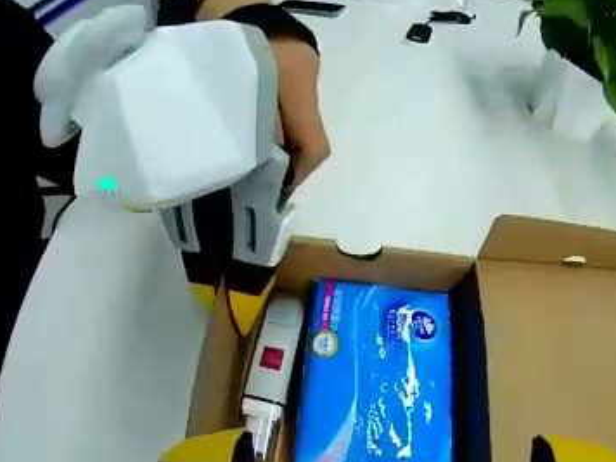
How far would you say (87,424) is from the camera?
230mm

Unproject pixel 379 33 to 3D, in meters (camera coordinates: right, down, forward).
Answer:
(0.127, -0.407, 0.661)

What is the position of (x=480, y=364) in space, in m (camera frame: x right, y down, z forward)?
(0.098, 0.076, 0.184)

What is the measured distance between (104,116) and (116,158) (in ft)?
0.053

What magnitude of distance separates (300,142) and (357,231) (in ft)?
0.567

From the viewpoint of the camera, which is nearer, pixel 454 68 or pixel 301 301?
pixel 301 301

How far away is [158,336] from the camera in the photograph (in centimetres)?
28.0

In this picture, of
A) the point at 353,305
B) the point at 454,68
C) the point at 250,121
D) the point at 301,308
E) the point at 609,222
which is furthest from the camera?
the point at 454,68

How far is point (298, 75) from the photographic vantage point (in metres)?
0.180

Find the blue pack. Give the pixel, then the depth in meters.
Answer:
(378,381), 0.203 meters

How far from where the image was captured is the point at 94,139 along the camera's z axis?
114mm

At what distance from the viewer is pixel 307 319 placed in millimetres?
263

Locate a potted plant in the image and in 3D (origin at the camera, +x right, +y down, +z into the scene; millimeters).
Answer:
[611,9], at (370, -319, 289)

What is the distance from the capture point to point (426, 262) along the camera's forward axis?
224 mm

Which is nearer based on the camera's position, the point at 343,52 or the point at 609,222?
the point at 609,222

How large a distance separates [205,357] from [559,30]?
1.879 feet

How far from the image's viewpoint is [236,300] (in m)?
0.218

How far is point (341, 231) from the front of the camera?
34.5cm

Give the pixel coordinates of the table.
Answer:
(438, 147)

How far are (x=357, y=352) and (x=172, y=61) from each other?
18.6 centimetres

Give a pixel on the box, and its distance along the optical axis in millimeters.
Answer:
[577, 372], 161 millimeters
